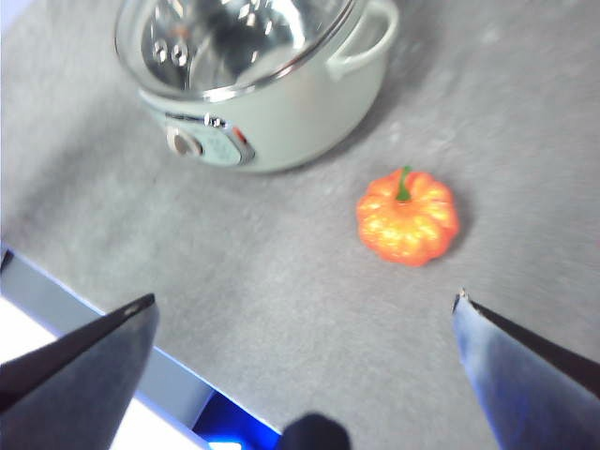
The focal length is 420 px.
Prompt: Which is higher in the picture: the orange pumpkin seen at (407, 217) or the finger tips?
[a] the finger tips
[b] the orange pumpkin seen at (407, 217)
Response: b

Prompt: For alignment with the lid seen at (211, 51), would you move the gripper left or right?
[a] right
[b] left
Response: b

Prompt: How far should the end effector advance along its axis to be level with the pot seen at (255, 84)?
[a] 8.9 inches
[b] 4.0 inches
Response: a

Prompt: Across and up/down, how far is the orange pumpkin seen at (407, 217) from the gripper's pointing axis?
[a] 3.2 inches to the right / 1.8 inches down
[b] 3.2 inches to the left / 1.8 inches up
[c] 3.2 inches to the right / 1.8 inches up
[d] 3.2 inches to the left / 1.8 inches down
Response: a

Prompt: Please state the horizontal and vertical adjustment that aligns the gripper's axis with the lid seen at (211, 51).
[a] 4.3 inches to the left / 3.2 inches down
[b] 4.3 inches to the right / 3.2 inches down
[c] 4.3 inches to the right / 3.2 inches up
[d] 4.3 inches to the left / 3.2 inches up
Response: d

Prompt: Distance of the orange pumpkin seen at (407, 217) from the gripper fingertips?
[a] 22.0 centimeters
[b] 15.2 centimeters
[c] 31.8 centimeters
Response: a

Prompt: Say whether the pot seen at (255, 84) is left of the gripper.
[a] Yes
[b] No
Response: a

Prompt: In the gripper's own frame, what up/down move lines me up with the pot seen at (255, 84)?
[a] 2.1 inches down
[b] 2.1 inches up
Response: b

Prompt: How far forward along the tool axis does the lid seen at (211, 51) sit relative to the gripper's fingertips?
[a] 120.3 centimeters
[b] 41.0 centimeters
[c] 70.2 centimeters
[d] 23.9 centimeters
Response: b

